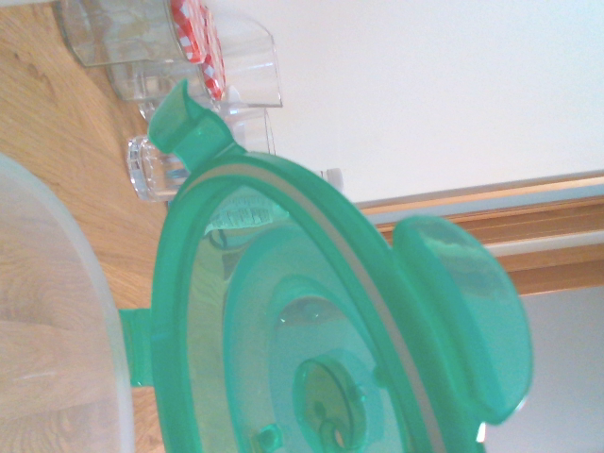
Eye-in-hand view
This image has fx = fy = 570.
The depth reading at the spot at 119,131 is 21 inches.
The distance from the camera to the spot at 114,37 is 17 inches.
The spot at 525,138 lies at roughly 37 inches from the camera.
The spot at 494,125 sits 35 inches from the camera.
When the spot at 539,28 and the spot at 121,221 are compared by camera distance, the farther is the spot at 539,28.
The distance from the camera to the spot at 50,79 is 16 inches.
